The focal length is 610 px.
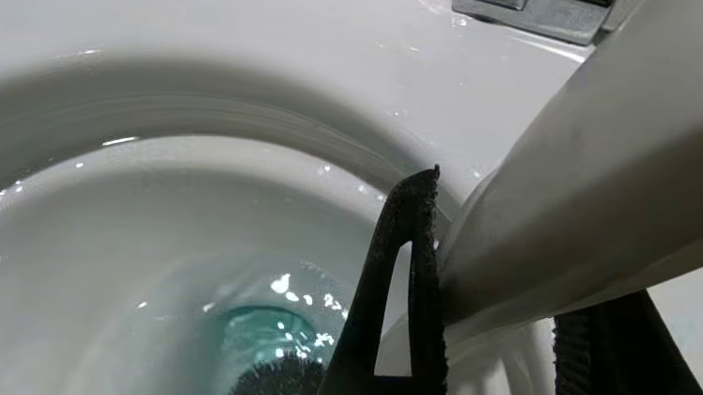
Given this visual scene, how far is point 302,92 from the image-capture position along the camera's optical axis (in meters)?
0.225

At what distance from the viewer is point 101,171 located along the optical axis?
0.263 metres

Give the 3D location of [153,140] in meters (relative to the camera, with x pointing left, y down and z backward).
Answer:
(0.080, -0.023, -0.264)

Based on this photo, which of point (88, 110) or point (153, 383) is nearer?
point (88, 110)

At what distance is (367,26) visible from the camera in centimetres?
22.8

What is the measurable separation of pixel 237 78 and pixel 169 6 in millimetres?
34

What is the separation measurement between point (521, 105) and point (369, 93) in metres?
0.055

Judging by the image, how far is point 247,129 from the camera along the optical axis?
0.256 meters

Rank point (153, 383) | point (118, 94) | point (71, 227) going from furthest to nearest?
point (153, 383), point (71, 227), point (118, 94)

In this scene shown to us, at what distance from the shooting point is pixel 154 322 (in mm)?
329

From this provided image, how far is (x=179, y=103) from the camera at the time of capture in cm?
24.8

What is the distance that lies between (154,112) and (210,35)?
0.144ft

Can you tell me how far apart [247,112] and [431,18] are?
0.080 metres

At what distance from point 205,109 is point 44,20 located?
0.194 feet

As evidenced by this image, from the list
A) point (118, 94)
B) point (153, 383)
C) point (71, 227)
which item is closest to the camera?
point (118, 94)

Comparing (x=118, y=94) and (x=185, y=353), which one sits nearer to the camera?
(x=118, y=94)

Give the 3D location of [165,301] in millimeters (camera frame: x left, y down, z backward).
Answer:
(94, 54, -323)

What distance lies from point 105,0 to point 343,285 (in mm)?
153

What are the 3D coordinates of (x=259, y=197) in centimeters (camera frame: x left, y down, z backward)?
(3.7, 0.1, -26.4)

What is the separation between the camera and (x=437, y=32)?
22.7 cm

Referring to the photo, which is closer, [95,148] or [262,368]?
[95,148]

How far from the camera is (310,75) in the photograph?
0.728 feet

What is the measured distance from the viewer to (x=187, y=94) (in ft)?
0.798
